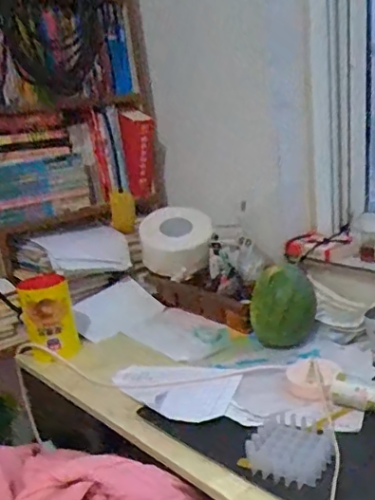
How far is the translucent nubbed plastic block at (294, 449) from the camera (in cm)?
77.8
